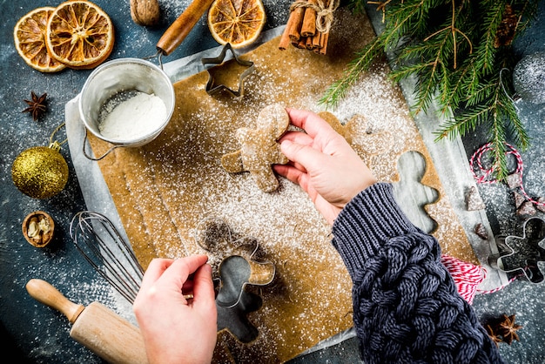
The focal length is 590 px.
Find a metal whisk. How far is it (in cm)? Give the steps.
Pixel: (107, 252)
Edges: (77, 212), (137, 292)
Span in pixels = sqrt((137 - 77)^2 + (292 - 212)^2) = 100 px
True span ≈ 11.1 cm
Depth = focal length * true span / span in pixels = 590 * 11.1 / 100 = 65.5 cm
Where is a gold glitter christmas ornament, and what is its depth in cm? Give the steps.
Pixel: (40, 171)
Edges: (19, 189), (63, 124)
Span in pixels = sqrt((63 - 19)^2 + (189 - 124)^2) = 78 px
True span ≈ 8.0 cm
Depth = focal length * true span / span in pixels = 590 * 8.0 / 78 = 60.5 cm
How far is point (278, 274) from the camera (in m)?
0.659
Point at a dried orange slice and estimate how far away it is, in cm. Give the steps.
Pixel: (35, 40)
Edges: (29, 12), (42, 71)
Span in pixels = sqrt((42 - 29)^2 + (71 - 12)^2) = 60 px
True span ≈ 6.8 cm
Depth = focal length * true span / span in pixels = 590 * 6.8 / 60 = 66.9 cm
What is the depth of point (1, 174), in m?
0.664
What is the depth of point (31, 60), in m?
0.659
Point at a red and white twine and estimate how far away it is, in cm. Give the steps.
Pixel: (464, 276)
Edges: (444, 254), (476, 291)
Span in pixels = sqrt((476 - 444)^2 + (291 - 254)^2) = 49 px
True span ≈ 5.1 cm
Depth = focal length * true span / span in pixels = 590 * 5.1 / 49 = 61.4 cm
